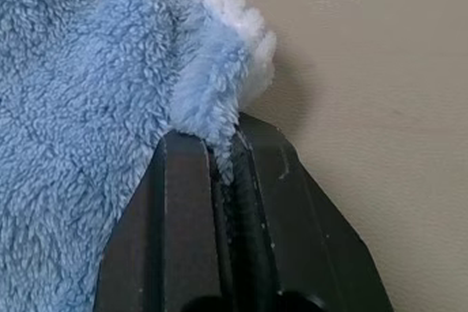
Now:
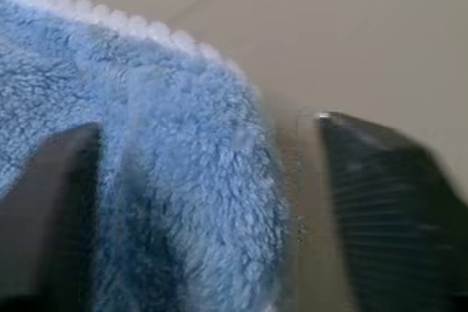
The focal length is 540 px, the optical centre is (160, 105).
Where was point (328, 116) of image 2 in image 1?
moved
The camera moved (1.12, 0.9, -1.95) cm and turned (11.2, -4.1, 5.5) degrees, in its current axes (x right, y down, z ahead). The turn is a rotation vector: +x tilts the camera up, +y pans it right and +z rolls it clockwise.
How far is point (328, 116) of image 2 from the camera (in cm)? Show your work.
In image 1: it moved, so can't triangulate
Depth by eye ≈ 9.1 cm
